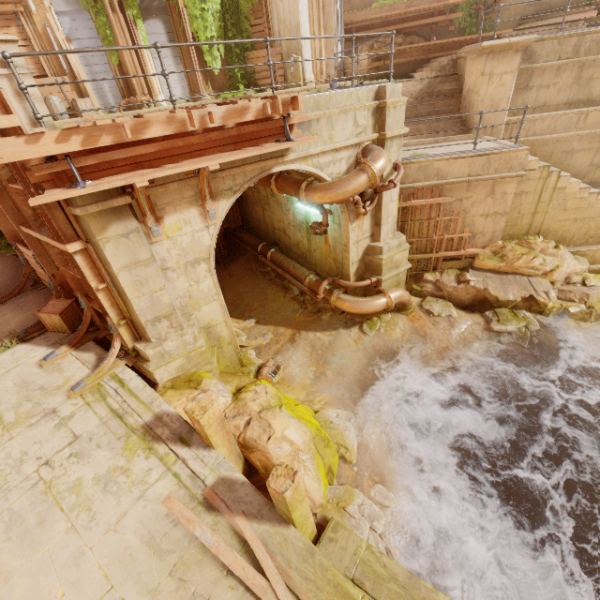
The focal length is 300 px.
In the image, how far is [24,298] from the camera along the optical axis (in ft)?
26.6

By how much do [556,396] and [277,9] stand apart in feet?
57.9

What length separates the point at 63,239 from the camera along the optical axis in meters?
5.11

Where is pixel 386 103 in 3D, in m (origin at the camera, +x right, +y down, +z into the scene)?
(2.08, -4.70, 7.18)

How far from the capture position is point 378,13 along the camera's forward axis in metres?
15.5

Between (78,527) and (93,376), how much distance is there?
2.71 meters

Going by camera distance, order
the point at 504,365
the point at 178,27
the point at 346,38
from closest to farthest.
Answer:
the point at 504,365, the point at 178,27, the point at 346,38

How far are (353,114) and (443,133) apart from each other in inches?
207

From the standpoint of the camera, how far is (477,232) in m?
9.95

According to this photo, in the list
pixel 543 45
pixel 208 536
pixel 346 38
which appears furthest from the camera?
pixel 346 38

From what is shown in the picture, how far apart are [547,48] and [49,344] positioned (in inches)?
650

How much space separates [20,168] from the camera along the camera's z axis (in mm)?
4453

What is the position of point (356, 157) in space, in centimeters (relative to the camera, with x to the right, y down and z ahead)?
(144, -361, 763)

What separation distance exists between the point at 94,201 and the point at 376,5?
62.0 ft

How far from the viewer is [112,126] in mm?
4188

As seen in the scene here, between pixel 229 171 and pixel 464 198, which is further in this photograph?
pixel 464 198

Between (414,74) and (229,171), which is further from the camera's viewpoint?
(414,74)

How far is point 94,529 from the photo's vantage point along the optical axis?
176 inches

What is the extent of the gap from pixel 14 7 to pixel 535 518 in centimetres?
2187

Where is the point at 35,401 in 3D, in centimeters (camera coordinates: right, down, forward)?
(-526, 202, 595)

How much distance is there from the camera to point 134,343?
21.6ft

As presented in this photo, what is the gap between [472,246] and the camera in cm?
1021

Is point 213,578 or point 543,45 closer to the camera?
point 213,578
